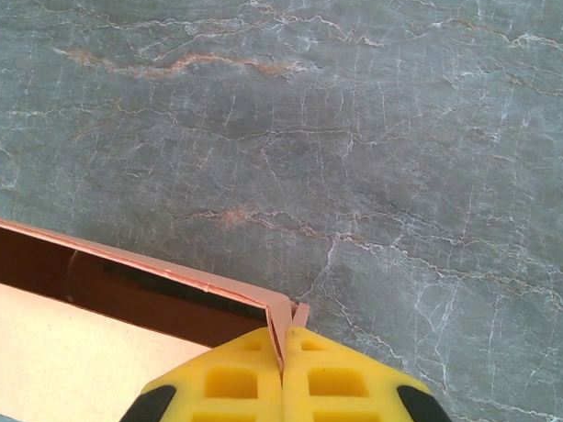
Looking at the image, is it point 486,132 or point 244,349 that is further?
point 486,132

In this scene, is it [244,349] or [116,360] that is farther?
[116,360]

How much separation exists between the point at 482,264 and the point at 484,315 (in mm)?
27

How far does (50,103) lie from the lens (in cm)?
25.1

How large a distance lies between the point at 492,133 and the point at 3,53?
0.341m

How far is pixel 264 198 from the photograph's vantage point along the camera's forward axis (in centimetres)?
21.8

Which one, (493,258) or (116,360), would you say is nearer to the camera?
(116,360)

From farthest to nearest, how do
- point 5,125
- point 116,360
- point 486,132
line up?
point 5,125, point 486,132, point 116,360

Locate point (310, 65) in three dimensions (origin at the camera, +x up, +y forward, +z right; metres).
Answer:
(0.094, 0.232, 0.019)

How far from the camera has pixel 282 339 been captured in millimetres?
80

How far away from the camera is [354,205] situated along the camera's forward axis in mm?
210

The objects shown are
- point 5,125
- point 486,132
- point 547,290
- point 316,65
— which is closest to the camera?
point 547,290

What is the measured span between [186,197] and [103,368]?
12.7 centimetres

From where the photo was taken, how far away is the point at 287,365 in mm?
71

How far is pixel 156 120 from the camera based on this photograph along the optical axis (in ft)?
0.779

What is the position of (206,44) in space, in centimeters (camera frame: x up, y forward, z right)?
(11.4, 24.4, -5.1)

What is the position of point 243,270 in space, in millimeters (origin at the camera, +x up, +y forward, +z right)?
(-35, 211, -22)

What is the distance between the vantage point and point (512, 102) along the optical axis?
0.692 ft

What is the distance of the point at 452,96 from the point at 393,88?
0.116ft

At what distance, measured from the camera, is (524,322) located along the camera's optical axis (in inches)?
7.36

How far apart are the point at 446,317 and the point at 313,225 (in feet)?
0.289

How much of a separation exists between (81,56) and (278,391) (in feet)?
0.914

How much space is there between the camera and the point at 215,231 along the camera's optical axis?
8.56 inches
